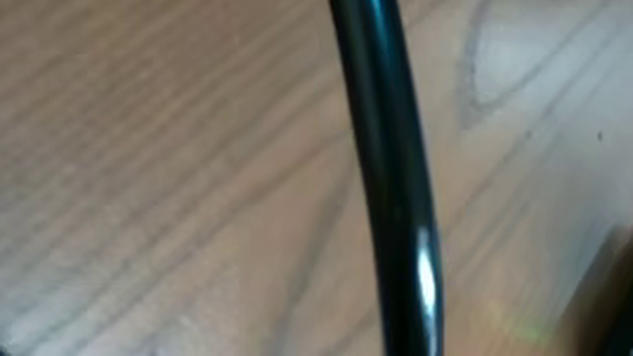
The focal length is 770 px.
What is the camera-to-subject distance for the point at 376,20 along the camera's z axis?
7.5cm

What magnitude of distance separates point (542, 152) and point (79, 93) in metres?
0.229

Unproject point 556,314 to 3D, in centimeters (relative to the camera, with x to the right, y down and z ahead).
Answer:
(12.0, 6.8, 37.3)

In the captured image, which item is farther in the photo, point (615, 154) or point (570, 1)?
point (615, 154)

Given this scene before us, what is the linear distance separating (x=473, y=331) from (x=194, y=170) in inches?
6.24

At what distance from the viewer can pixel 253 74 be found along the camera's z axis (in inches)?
9.33

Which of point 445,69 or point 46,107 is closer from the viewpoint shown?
point 46,107

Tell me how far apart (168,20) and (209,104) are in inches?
1.03

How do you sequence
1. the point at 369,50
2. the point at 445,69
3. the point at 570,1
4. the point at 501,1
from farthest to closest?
the point at 570,1, the point at 501,1, the point at 445,69, the point at 369,50

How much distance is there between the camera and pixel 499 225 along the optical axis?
33.4cm

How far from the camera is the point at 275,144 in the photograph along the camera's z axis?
0.244 metres

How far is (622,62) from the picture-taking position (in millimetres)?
410

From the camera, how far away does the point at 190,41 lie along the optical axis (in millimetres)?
220

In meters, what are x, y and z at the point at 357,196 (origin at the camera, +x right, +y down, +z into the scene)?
(0.015, 0.007, 0.272)

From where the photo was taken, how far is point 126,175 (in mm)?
209

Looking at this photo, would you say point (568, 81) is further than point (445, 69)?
Yes

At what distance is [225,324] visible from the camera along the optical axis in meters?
0.234

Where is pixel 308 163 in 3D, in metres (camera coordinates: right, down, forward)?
(-0.002, -0.005, 0.254)

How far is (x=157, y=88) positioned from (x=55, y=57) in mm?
29

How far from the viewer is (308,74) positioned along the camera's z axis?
25.2 cm

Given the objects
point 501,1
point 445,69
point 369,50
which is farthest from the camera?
point 501,1

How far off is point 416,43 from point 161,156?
0.384ft

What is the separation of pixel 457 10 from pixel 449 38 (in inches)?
0.50
